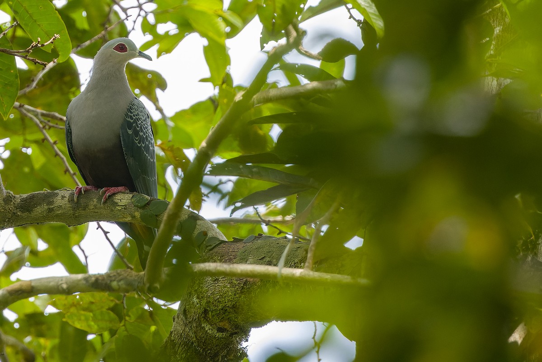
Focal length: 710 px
the tree branch at (203,162) camera depth ... 41.8 in
d(the tree branch at (203,162), the blurred leaf at (260,174)) ... 7.8 in
the blurred leaf at (260,174) or the surface at (438,298) in front ... the surface at (438,298)
the surface at (492,162) distance to camera ... 34.3 in
Euclidean the surface at (492,162)–the surface at (438,298) ... 7.1 in
distance from the surface at (396,286) to the surface at (440,60) ... 11.3 in
measured depth of the surface at (396,286) ... 35.0 in
